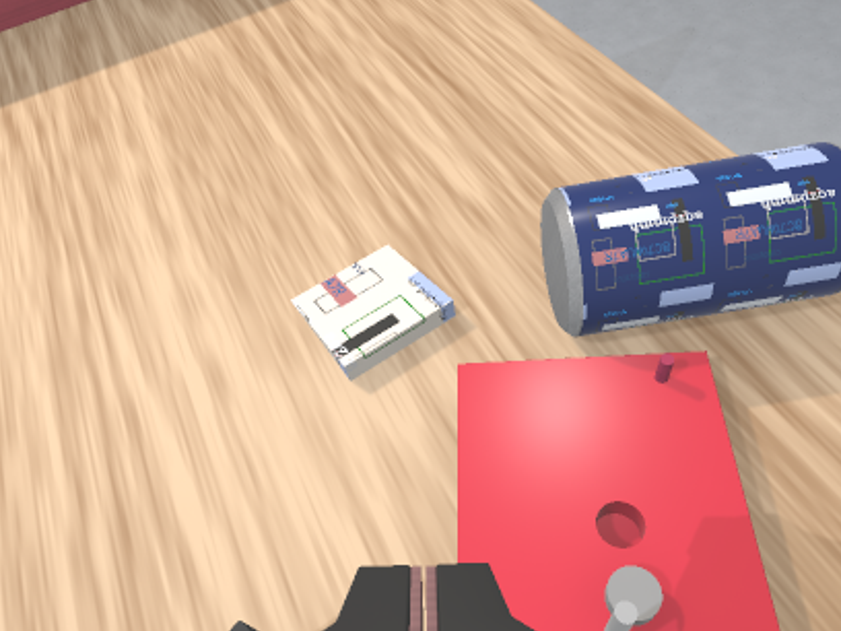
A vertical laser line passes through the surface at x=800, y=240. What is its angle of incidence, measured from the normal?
About 53°.
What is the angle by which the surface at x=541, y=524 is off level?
About 0°.
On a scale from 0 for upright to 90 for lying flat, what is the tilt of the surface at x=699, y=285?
About 15°.
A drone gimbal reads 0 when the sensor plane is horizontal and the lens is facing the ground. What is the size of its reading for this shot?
About 39°.
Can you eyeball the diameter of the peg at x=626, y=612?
About 0.6 cm.
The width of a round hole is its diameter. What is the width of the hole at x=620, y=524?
About 1.8 cm.
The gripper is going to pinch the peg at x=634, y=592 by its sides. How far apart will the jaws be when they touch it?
About 1.8 cm.
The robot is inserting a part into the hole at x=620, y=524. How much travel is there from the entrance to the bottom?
About 1.3 cm.
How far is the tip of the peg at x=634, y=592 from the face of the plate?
About 0.8 cm.
